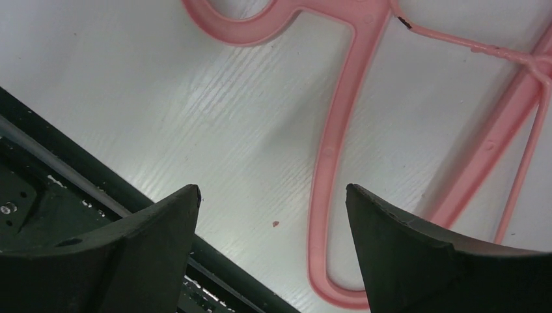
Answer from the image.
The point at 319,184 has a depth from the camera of 21 centimetres.
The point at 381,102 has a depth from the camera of 18 centimetres.
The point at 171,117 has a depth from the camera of 21 centimetres.
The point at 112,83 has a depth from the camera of 21 centimetres.
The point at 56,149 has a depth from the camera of 24 centimetres.
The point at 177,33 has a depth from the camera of 19 centimetres.
